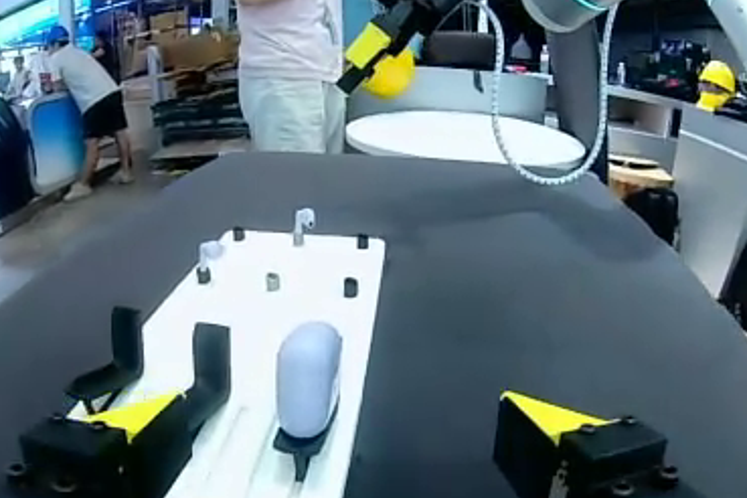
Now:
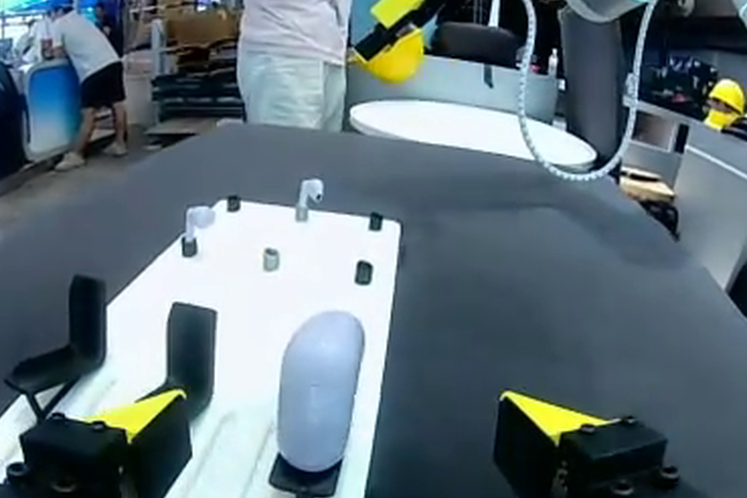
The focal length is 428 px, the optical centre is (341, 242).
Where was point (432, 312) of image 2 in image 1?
[410, 318]
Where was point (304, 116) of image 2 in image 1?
[308, 136]
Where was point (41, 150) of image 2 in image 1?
[48, 183]
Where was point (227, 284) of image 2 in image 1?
[237, 304]
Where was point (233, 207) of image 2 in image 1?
[239, 237]
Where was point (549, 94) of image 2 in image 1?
[538, 92]
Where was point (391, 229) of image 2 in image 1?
[377, 247]
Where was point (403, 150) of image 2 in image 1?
[394, 168]
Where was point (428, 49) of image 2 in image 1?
[418, 60]
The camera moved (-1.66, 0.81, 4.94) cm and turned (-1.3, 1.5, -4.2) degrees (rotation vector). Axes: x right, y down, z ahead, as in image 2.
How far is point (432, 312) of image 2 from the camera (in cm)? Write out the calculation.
In image 1: (410, 318)
Lens distortion: small
Corrected for the turn = (410, 318) rotated by (1.3, -1.5, 4.2) degrees = (393, 312)
Shift in x = 393 − 432 = -39 px
Pixels from centre = 393 − 341 = 52 px
Depth = (focal length × move right − pixels from centre × move ahead) ÷ shift = (428 × (-1.66) − 52 × 4.94) ÷ (-39) = (-710.48 − 256.88) ÷ (-39) = -967.36 ÷ (-39) = 24.8 cm
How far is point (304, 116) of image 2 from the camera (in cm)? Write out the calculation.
In image 1: (308, 136)
Lens distortion: small
Corrected for the turn = (308, 136) rotated by (1.3, -1.5, 4.2) degrees = (305, 123)
Shift in y = 123 − 116 = 7 px, too small to triangulate
Estimated depth ≈ 113.5 cm
